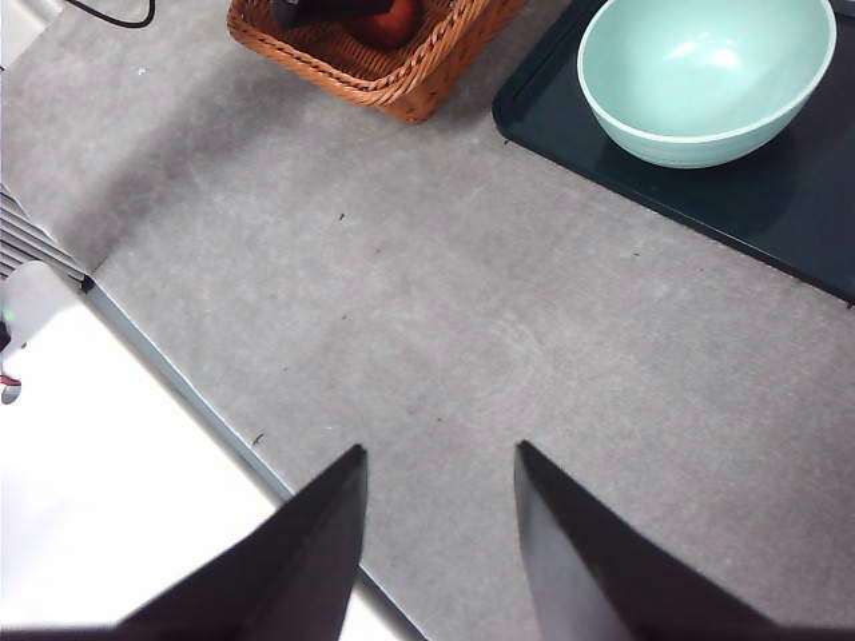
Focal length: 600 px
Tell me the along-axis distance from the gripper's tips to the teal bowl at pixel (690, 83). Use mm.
Roughly 283 mm.
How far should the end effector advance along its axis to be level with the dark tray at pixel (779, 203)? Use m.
Roughly 0.215 m.
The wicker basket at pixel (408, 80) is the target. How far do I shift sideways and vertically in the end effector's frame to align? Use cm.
Left 1.8 cm and up 7.4 cm.
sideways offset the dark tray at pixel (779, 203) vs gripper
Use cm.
Right 17.9 cm.
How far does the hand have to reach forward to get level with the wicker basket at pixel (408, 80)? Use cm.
Roughly 28.3 cm.
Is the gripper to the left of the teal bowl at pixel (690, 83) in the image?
Yes.
